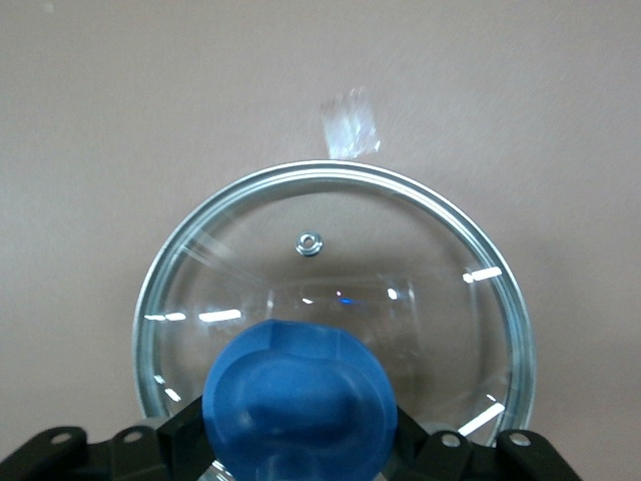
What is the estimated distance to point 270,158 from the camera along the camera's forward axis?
0.18 metres

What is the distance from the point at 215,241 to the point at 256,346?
0.263ft

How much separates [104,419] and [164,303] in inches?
2.83

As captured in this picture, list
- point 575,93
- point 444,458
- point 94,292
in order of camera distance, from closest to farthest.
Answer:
point 444,458 < point 575,93 < point 94,292

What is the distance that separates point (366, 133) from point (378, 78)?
0.084 ft

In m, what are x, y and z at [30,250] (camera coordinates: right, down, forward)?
(-0.148, 0.003, 0.194)

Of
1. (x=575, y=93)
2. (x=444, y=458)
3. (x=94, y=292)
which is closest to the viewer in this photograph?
(x=444, y=458)

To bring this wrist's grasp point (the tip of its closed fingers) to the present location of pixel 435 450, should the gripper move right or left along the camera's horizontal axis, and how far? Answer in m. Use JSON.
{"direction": "right", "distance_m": 0.040}

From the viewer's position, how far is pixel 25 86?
190 millimetres

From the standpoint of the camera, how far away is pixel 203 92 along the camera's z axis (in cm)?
18.4

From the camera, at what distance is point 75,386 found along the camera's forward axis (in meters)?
0.20

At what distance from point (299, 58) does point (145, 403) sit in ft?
0.57

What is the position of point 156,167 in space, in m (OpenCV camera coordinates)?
(-0.081, -0.037, 0.187)

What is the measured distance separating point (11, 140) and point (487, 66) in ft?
0.76

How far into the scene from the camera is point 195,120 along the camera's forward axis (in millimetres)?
185

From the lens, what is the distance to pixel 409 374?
0.18 m

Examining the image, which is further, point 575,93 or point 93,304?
point 93,304

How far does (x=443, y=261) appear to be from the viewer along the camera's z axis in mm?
178

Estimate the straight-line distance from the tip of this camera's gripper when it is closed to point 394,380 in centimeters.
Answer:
4.7

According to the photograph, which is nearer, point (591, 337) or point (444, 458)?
point (444, 458)

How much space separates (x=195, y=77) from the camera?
0.603 ft

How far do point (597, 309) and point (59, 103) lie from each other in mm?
275

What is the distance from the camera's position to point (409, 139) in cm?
17.9

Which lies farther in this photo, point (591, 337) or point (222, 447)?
point (591, 337)

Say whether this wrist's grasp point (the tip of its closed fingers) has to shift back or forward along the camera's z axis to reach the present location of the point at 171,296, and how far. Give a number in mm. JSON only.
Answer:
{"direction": "forward", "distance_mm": 22}

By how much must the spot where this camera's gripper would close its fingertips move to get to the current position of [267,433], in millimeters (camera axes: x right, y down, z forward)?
(-6, -8, -53)

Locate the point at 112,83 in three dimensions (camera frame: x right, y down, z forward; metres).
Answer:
(-0.102, -0.078, 0.187)
